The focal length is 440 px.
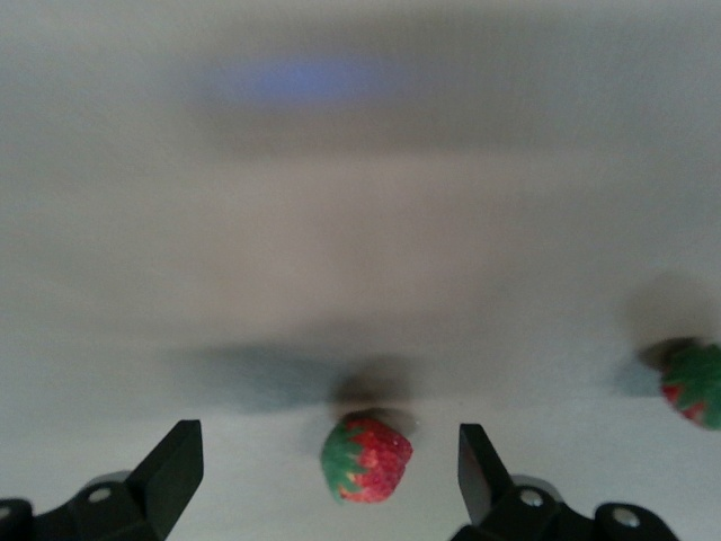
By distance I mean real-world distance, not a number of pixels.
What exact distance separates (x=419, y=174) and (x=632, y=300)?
0.093 metres

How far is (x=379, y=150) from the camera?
123 millimetres

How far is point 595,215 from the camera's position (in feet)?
0.449

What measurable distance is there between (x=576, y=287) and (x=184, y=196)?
0.132m

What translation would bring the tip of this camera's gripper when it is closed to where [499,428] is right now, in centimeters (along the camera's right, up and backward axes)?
(7.0, -0.8, -2.4)

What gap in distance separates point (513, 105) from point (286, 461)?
0.168 metres

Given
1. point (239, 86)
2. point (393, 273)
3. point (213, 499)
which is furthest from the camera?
point (213, 499)

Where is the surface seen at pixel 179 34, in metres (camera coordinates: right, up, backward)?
(-0.045, 0.058, -0.106)

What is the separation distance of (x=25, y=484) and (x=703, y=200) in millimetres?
289

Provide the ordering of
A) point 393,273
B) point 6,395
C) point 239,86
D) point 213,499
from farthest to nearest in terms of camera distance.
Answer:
point 213,499
point 6,395
point 393,273
point 239,86

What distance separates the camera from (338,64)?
11.1 cm

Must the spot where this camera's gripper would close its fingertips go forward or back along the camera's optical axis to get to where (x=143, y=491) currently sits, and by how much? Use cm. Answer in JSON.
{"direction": "back", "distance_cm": 5.2}

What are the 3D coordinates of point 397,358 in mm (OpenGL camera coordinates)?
(13, -33, -164)

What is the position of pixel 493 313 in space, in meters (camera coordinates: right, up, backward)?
(0.046, -0.015, -0.155)

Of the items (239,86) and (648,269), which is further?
(648,269)

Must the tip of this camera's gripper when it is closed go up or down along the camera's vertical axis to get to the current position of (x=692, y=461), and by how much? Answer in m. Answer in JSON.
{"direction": "down", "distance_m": 0.031}

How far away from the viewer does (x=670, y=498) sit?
223 mm

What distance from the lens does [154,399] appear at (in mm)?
169

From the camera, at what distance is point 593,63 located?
11.4 centimetres

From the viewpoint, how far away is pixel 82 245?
0.440 ft

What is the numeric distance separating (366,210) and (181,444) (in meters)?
0.091

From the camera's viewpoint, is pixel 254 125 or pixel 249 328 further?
pixel 249 328

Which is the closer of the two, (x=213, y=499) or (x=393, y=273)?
(x=393, y=273)

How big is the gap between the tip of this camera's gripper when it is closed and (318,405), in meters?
0.015

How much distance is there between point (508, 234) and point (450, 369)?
2.31 inches

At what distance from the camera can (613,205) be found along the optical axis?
0.135m

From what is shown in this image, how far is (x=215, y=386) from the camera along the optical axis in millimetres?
167
